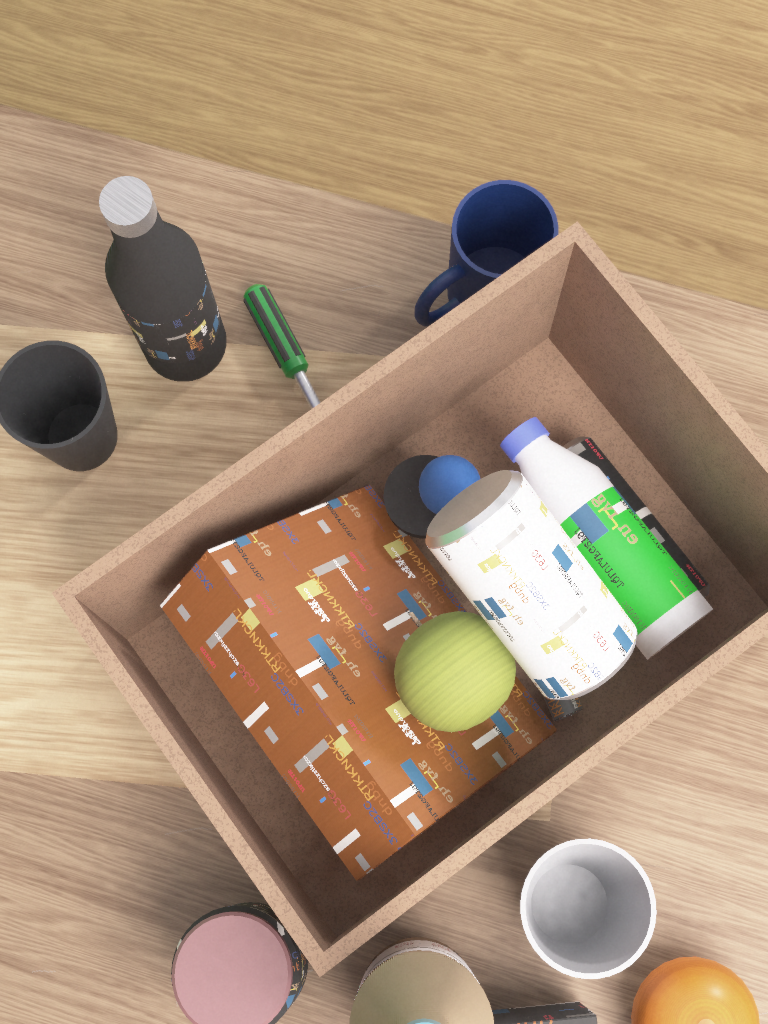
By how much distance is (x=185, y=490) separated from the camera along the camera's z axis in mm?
1032

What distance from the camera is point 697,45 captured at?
2.151m

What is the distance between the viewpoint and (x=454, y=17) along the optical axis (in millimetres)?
2166

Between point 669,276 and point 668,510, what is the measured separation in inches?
43.93

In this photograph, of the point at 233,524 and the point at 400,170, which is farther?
the point at 400,170

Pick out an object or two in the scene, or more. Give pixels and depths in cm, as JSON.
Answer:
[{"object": "can", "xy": [532, 585], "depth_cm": 80.4}, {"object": "ball", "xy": [445, 480], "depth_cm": 92.5}]

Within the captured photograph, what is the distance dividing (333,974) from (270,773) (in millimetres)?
135

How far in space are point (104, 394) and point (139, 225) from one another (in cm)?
14.8

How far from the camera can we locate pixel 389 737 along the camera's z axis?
2.806 ft

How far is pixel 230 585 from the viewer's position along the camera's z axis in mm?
857

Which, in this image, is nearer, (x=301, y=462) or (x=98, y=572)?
(x=98, y=572)

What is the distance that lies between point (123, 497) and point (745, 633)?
0.439 meters

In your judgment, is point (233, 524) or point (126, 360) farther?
point (126, 360)

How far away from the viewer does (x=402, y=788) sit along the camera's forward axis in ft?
2.747

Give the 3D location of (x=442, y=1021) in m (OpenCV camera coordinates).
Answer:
(0.028, 0.240, 0.698)

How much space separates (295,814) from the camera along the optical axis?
977mm

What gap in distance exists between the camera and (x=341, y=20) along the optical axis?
216.7 cm

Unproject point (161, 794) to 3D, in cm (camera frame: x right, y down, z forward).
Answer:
(-14.8, 18.8, 98.5)
